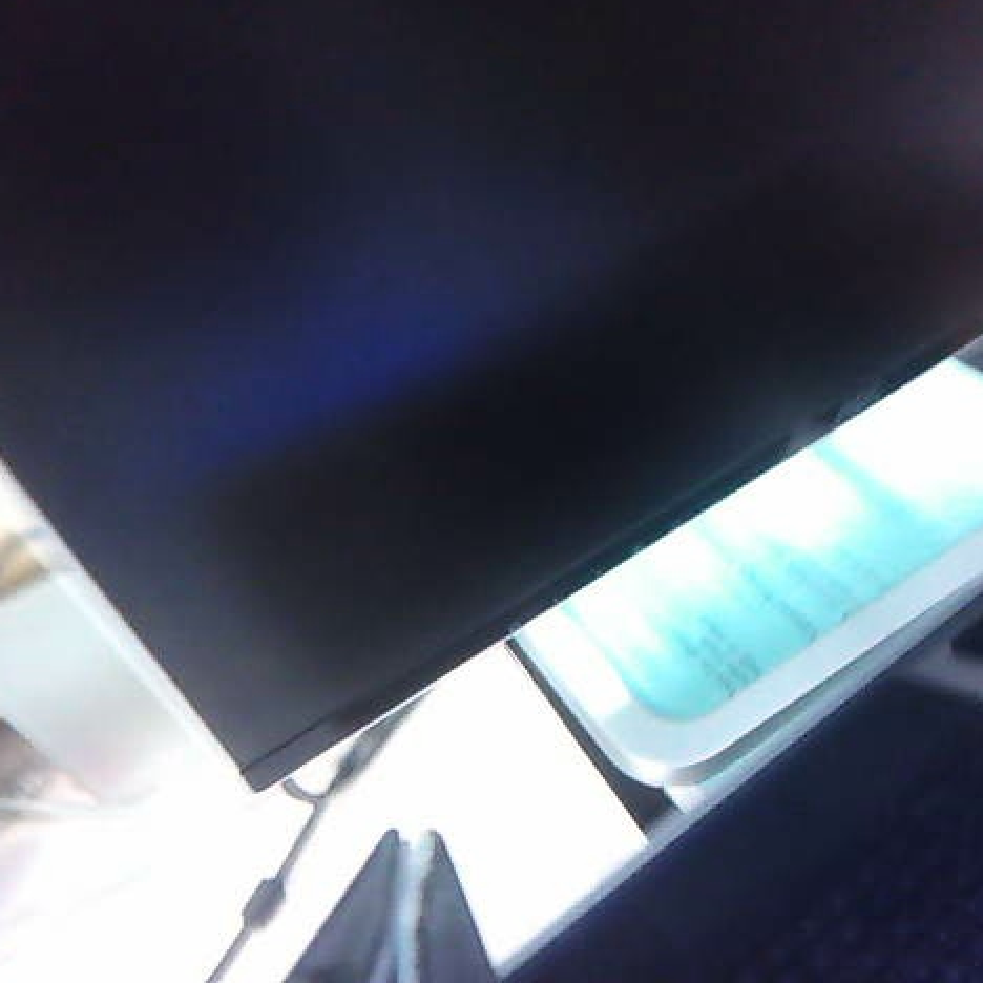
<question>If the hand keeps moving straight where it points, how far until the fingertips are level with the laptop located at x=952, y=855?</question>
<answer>214 mm</answer>
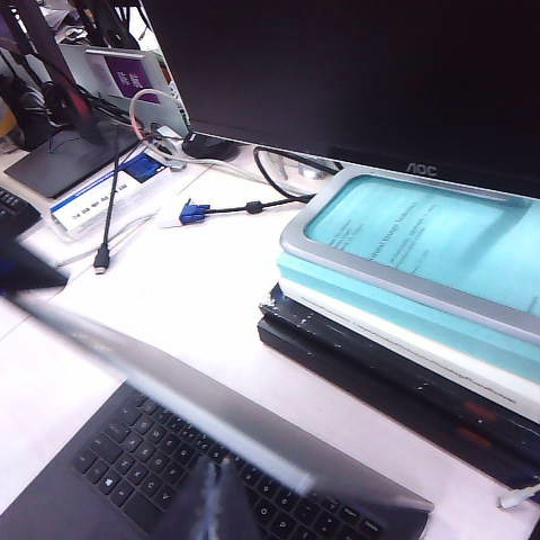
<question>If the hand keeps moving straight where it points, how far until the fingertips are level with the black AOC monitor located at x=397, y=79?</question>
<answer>289 mm</answer>
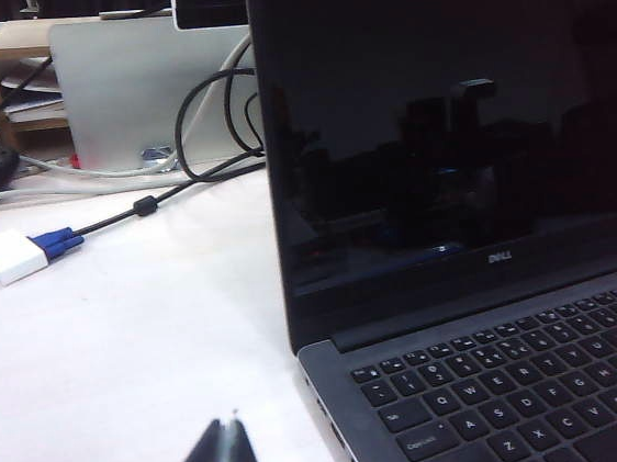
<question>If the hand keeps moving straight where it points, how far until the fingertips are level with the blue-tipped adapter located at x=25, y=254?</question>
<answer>284 mm</answer>
